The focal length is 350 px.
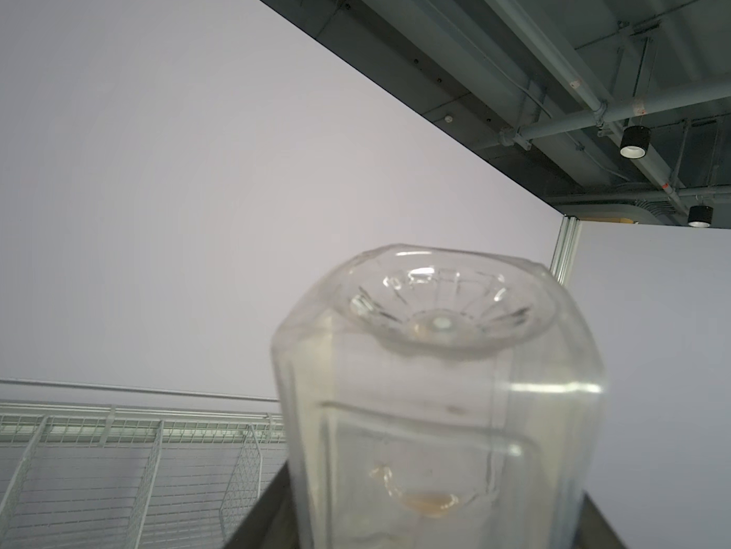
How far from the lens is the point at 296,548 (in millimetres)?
76

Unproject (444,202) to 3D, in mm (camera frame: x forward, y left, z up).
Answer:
(693, -164, 137)

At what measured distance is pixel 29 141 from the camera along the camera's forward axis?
1.432ft

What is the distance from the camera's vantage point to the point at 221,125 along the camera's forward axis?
19.95 inches

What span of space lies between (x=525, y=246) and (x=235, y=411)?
2.245ft

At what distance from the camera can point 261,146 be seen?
0.531 m

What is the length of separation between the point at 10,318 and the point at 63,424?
0.127 m

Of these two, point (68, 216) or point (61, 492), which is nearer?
point (68, 216)

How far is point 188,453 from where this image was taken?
56.0cm

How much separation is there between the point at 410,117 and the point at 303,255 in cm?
30.5

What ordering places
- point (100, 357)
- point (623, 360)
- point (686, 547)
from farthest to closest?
point (623, 360) > point (686, 547) > point (100, 357)

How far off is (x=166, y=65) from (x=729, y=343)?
0.982 m

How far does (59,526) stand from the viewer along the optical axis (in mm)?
501

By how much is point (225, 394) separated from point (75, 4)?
477 millimetres

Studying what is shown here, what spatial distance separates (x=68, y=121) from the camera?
44.5 centimetres

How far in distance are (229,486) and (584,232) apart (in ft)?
2.997

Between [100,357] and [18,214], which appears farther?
[100,357]

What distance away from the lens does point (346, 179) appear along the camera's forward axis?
59.6 cm

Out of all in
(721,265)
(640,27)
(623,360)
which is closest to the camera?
(721,265)

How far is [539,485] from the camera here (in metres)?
0.047

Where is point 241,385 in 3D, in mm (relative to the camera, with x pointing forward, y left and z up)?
(568, 180, -153)

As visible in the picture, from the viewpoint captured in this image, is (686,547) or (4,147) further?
(686,547)

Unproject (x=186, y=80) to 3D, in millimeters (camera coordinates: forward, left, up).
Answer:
(483, 226, 235)
